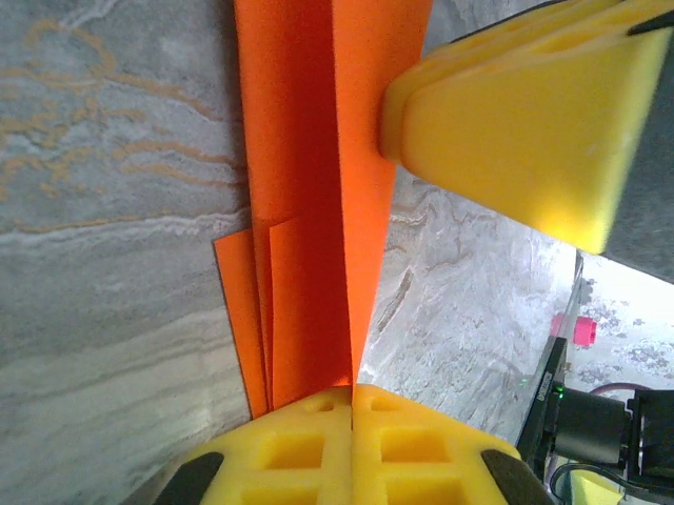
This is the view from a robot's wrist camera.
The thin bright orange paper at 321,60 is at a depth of 7.2 centimeters.
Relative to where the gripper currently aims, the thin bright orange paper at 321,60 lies 0.5 centimeters to the left and 7.1 centimeters up.
